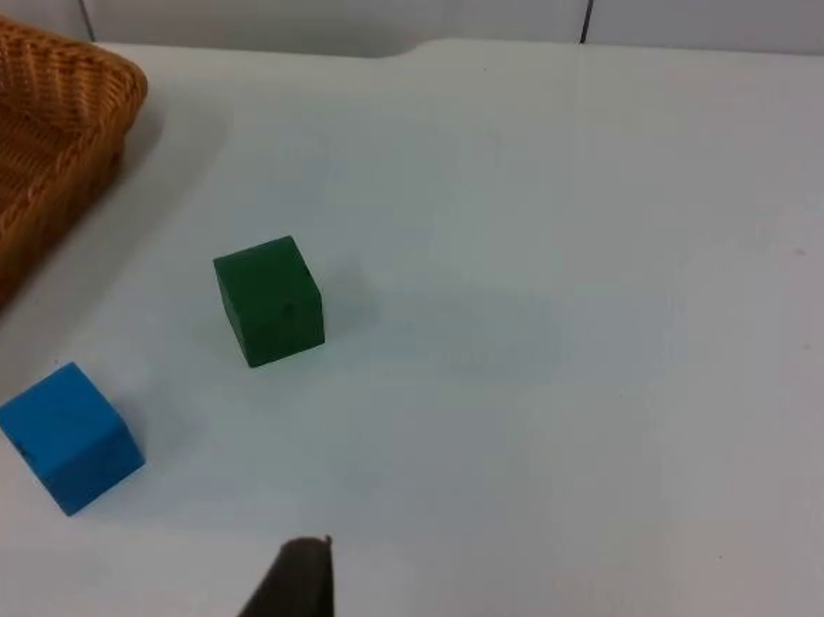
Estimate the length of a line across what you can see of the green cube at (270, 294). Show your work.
Real span ≈ 6.6 cm
Opposite edges: (254, 247), (290, 354)
Apparent span = √((290 − 254)² + (354 − 247)²) = 113 px
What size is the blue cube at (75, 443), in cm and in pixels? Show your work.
Real span ≈ 6.7 cm
Opposite edges: (34, 385), (108, 488)
Apparent span = √((108 − 34)² + (488 − 385)²) = 127 px
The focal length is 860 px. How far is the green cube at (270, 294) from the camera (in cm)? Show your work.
Depth = focal length × real span / apparent span = 860 × 6.6 / 113 = 50.2 cm
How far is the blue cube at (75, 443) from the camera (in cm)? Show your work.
Depth = focal length × real span / apparent span = 860 × 6.7 / 127 = 45.4 cm
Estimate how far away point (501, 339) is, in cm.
52.0
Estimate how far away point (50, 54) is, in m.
0.588
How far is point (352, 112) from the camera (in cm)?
63.4
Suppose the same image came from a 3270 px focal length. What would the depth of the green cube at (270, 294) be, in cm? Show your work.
Depth = focal length × real span / apparent span = 3270 × 6.6 / 113 = 191.0 cm
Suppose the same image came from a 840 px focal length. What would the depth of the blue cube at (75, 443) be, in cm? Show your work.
Depth = focal length × real span / apparent span = 840 × 6.7 / 127 = 44.3 cm
